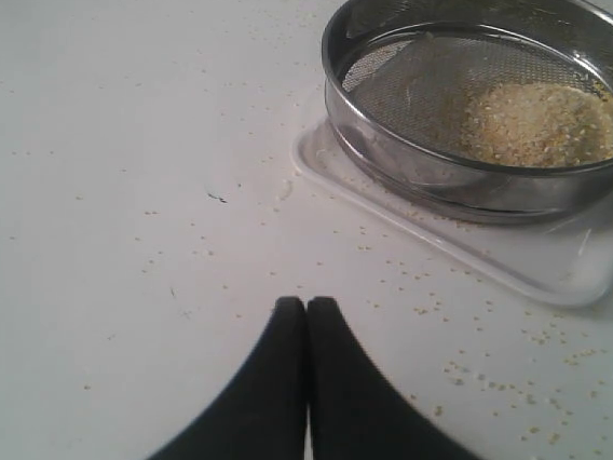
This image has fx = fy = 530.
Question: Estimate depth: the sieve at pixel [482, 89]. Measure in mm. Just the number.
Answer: 372

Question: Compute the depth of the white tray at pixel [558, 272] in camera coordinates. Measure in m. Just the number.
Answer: 0.281

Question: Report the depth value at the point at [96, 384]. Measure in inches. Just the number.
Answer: 9.4

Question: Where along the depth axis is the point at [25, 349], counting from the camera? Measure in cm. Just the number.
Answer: 25.1

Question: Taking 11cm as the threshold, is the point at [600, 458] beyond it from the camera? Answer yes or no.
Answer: Yes.

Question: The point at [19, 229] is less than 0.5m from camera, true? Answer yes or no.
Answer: Yes.

